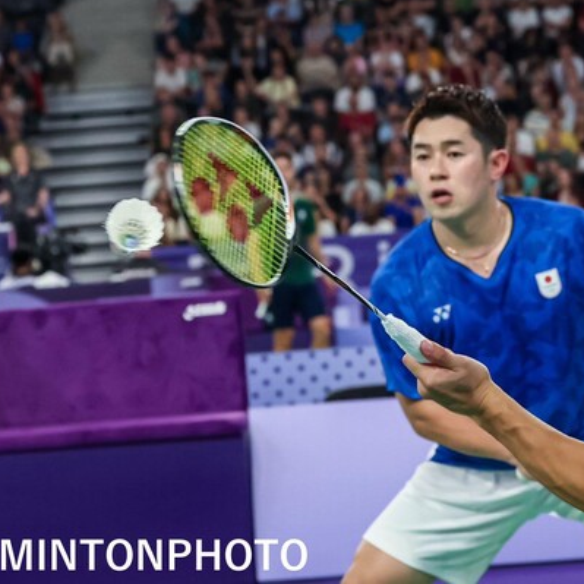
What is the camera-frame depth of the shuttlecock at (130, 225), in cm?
304.7
